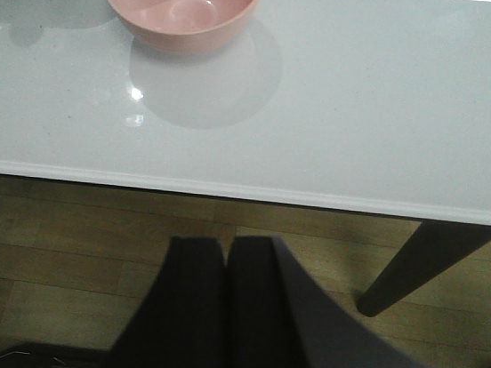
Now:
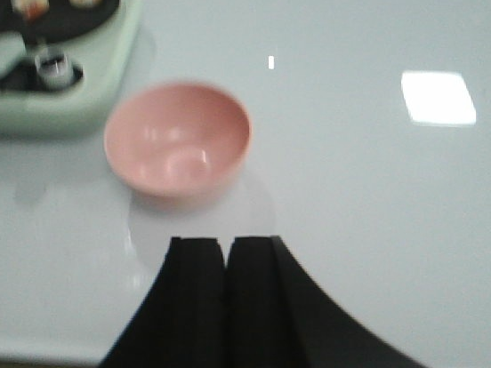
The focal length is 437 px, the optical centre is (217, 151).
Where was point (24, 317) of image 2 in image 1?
[27, 147]
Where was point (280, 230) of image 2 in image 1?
[287, 82]
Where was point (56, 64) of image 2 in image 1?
out of view
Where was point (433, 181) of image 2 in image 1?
[449, 42]
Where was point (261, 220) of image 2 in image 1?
[266, 72]
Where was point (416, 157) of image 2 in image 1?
[435, 17]
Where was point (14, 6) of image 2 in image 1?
out of view
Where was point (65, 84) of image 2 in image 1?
out of view
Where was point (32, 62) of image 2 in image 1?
out of view
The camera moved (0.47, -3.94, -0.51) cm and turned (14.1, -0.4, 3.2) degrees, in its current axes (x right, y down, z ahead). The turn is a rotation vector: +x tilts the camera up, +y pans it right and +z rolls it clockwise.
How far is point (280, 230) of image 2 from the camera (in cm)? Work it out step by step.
Same point in image 1: (287, 82)
Lens distortion: small
With the camera's turn undone = (287, 82) rotated by (-14.1, 0.4, -3.2) degrees = (289, 186)
Shift in y = 186 - 230 = -44 px
Pixels from centre = 186 - 151 = 35 px
Depth = (focal length · move down - pixels from centre · move ahead) / shift = (437 · (-3.94) - 35 · (-0.51)) / (-44) = (-1721.78 - (-17.85)) / (-44) = -1703.93 / (-44) = 38.7 cm
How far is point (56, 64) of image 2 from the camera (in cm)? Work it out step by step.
Same point in image 1: out of view, so can't triangulate
Depth by eye ≈ 43.5 cm
